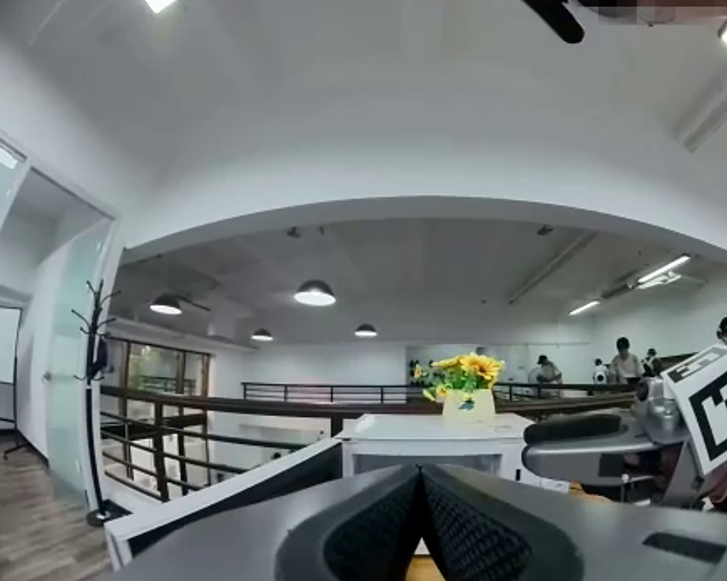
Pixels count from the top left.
camera depth of the microwave at column 433, row 441	36cm
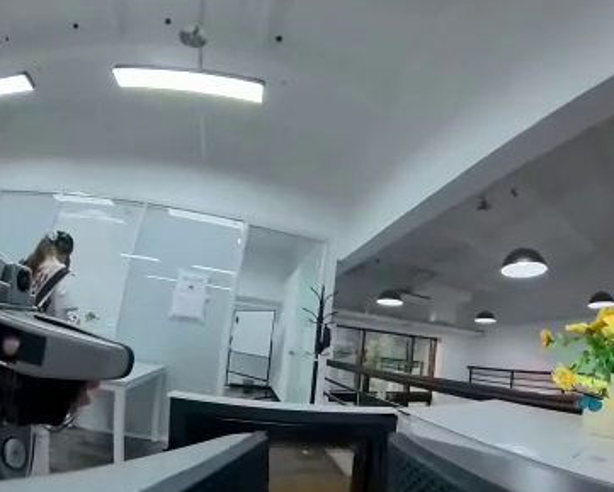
camera depth of the point at column 250, row 191	296cm
